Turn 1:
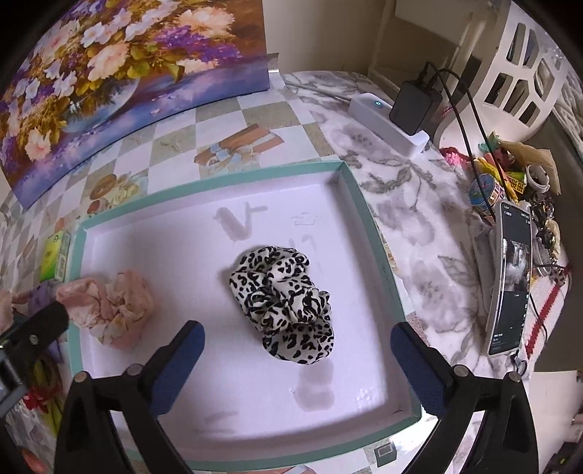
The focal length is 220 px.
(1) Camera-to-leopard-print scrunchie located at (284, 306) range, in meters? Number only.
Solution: 0.137
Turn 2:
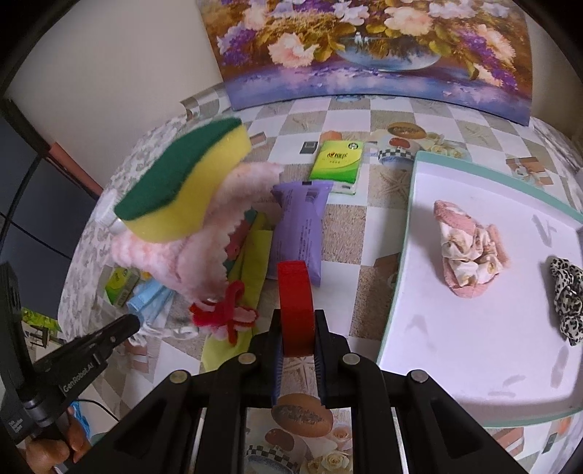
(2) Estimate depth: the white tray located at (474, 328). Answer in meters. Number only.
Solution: 0.135
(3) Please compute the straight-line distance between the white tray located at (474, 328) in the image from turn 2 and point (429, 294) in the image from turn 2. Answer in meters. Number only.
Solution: 0.054
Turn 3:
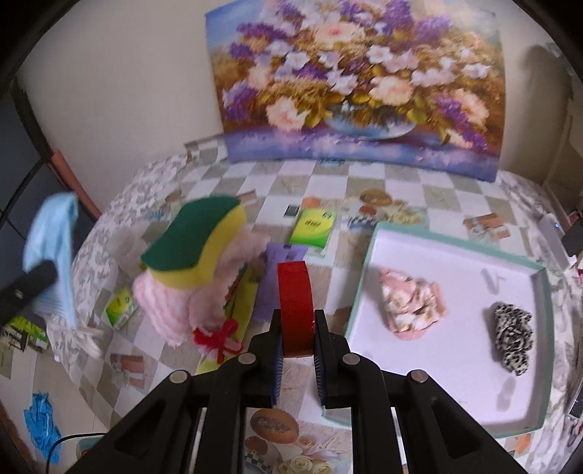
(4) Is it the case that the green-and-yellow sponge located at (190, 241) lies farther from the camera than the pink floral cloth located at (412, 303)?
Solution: nope
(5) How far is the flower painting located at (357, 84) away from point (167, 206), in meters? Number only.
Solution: 0.467
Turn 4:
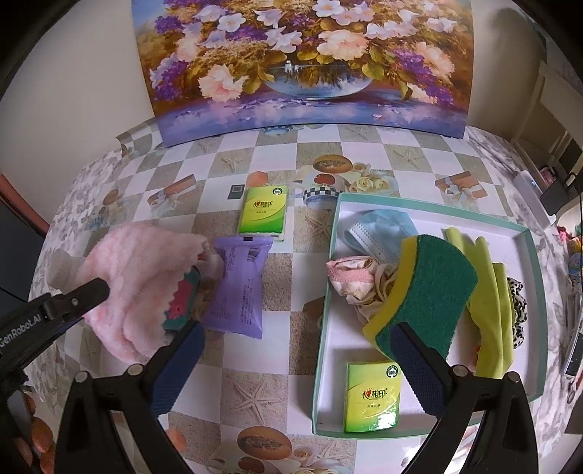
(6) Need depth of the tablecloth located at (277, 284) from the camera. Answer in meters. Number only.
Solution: 0.225
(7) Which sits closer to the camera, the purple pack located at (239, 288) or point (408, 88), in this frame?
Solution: purple pack located at (239, 288)
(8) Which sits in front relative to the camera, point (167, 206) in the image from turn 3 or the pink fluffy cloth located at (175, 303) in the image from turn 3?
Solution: pink fluffy cloth located at (175, 303) in the image from turn 3
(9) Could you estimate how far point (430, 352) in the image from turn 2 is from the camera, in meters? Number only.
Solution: 0.142
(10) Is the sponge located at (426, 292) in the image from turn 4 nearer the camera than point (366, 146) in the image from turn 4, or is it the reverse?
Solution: sponge located at (426, 292) in the image from turn 4
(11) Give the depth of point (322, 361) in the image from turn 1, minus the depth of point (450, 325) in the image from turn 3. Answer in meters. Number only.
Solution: -0.045
